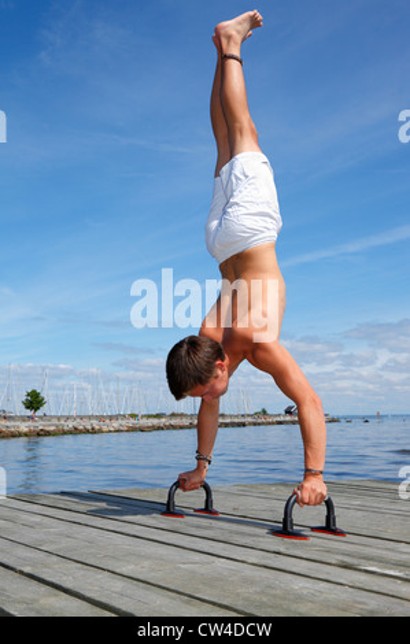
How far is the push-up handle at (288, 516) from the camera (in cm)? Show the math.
Edge pixels: (281, 526), (346, 534)
Actual size ~ 33.3 cm
Size in the image = sqrt((346 - 281)**2 + (534 - 526)**2) = 65 px
Focal length ~ 600 px
Depth = focal length * actual size / size in the image = 600 * 33.3 / 65 = 307.4 cm
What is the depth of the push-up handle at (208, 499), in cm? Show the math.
Edge pixels: (161, 513), (218, 513)
Actual size ~ 36.1 cm
Size in the image = 218 - 161 = 57 px
Depth = focal length * actual size / size in the image = 600 * 36.1 / 57 = 380.0 cm
